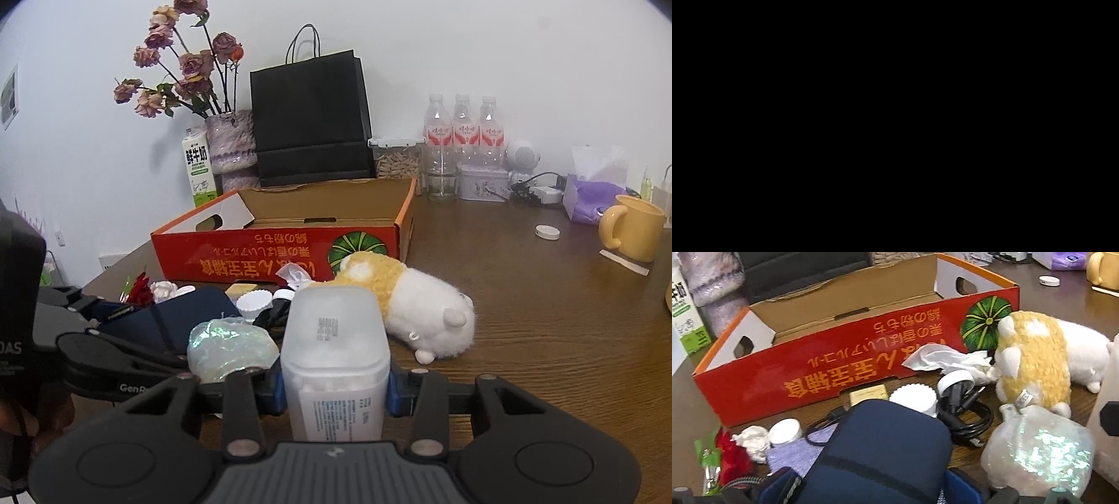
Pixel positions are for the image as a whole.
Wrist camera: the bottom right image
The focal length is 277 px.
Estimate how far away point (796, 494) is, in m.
0.12
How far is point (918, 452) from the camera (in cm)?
15.2
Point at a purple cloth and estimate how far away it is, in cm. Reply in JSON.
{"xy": [796, 455], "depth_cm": 20.0}
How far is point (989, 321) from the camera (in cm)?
23.7
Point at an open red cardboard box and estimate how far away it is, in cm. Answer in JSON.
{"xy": [837, 374], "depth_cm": 25.3}
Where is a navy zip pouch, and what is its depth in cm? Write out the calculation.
Position in the image: (874, 467)
Edges: (813, 464), (937, 501)
Span in pixels = √((937 − 813)² + (501 − 464)²) = 129 px
Physical span ≈ 6.8 cm
Distance = focal length × physical span / span in pixels = 277 × 6.8 / 129 = 14.6 cm
